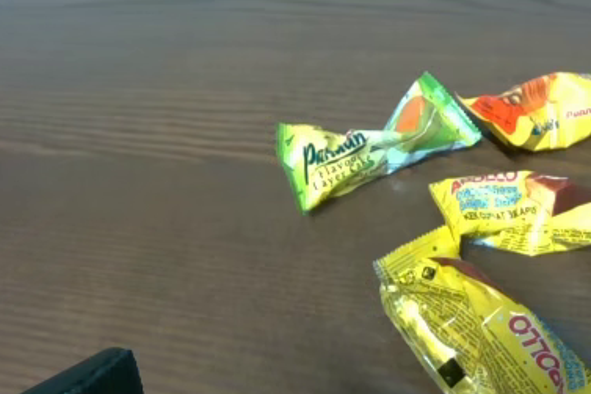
Relative to the gripper's fingertips, the more distant of the yellow packet at (516, 380) and the Apollo packet at (530, 214) is the Apollo packet.
Toward the yellow packet at (516, 380), the green packet at (331, 160) must move in the image in this vertical direction: down.
Best lateral move for the gripper to line up with the green packet at (331, 160): left.
